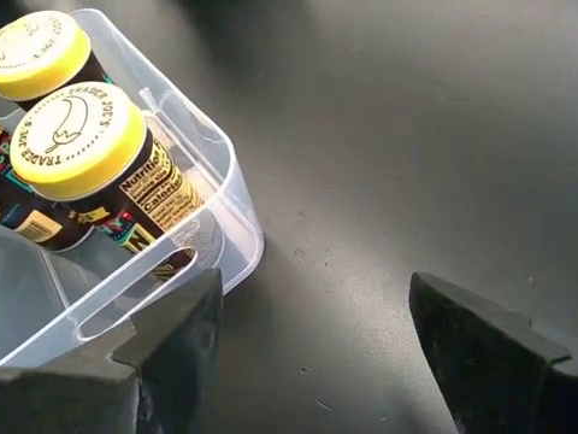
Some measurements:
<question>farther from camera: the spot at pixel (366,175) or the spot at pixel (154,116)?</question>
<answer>Probably the spot at pixel (154,116).</answer>
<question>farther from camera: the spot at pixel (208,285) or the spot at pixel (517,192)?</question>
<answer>Probably the spot at pixel (517,192).</answer>
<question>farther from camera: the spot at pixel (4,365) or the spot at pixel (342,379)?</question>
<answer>Probably the spot at pixel (342,379).</answer>
